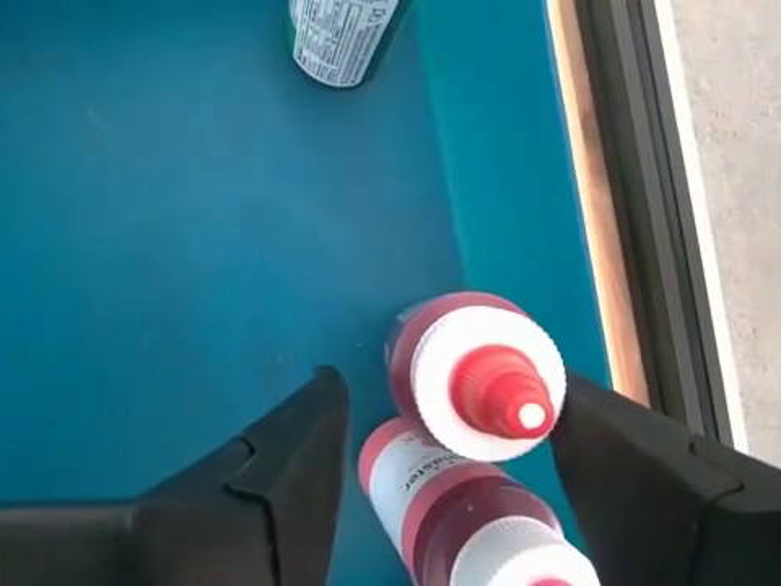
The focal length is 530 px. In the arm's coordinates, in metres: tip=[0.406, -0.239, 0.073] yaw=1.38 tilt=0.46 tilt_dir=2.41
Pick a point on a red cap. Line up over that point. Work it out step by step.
Red cap: at (498, 389)
Where the gripper would land: (448, 386)
Error right in the image ≈ 0.001 m
Error up in the image ≈ 0.002 m
Image right, in the arm's axes = (cos(yaw), sin(yaw)) = (cos(1.38), sin(1.38)) = (0.190, 0.982)
Image up, in the arm's axes = (-sin(yaw), cos(yaw)) = (-0.982, 0.190)
Move = error right · image right + error up · image up = 0.001 · (0.190, 0.982) + 0.002 · (-0.982, 0.190) = (-0.002, 0.001) m
New position = tip + move = (0.406, -0.239) + (-0.002, 0.001) = (0.404, -0.238) m
Distance to move = √((-0.002)² + 0.001²) = 0.002 m
Lined up before the move (within 0.02 m)? 0.002 < 0.02, so yes
